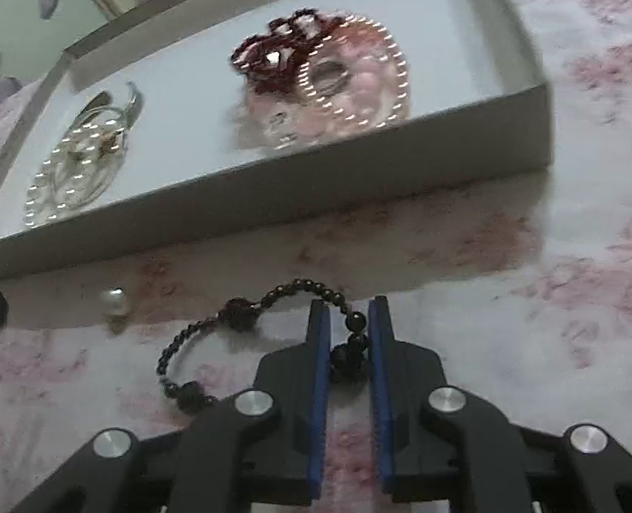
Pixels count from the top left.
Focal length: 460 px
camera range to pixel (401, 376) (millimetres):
86
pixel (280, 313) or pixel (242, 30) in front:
pixel (280, 313)
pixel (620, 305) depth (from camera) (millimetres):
104
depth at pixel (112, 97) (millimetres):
291
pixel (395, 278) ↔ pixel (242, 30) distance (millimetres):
205
